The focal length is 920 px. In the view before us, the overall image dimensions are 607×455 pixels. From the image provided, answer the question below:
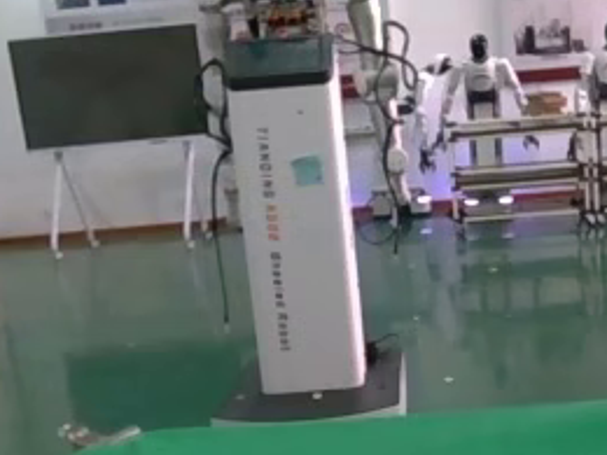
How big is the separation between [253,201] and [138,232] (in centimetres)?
472.9

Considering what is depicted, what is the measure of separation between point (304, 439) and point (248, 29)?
1995 millimetres

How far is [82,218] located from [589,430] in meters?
6.919

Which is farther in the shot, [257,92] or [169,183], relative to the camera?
[169,183]

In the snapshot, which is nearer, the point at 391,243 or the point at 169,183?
the point at 391,243

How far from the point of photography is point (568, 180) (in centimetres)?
607.1

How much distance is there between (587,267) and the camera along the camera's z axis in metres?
4.740

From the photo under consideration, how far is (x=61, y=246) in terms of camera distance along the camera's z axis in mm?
7357

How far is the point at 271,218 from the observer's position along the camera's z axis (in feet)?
9.014

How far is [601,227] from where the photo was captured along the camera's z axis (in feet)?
18.288

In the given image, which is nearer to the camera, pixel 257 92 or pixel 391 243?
pixel 257 92

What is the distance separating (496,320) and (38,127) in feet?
14.402

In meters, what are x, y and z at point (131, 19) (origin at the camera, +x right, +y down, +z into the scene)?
(-1.244, -1.512, 7.218)

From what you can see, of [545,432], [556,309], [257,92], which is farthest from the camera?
[556,309]

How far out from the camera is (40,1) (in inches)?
290.51

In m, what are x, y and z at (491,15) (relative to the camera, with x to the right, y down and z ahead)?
(1.398, -1.558, 6.899)

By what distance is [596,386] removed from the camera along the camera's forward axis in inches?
123.42

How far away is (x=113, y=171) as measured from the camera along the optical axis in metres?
7.336

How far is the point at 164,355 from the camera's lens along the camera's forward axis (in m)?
4.332

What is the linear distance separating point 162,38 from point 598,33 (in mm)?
3167

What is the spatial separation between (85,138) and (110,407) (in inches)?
148.78

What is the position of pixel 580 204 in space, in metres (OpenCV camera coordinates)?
(1.871, -0.162, 6.109)

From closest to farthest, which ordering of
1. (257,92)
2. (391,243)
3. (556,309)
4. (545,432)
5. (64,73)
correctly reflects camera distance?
(545,432)
(257,92)
(556,309)
(391,243)
(64,73)
